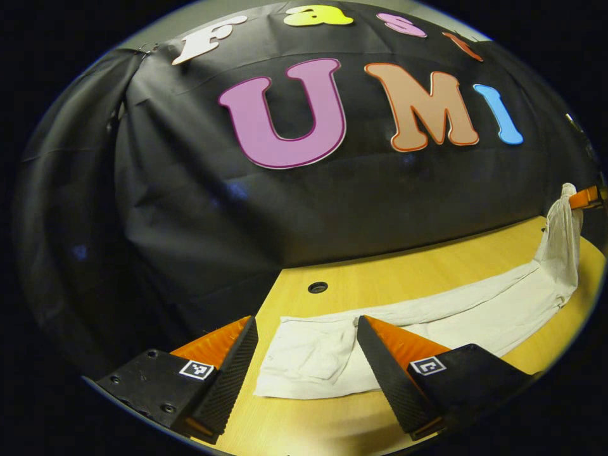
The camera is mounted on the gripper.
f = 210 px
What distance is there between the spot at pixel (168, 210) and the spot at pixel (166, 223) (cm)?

4.7 cm

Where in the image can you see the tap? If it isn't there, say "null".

null

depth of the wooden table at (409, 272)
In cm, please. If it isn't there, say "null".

45.3 cm

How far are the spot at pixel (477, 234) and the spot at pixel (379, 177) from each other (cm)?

43.7 cm

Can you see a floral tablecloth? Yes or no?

no

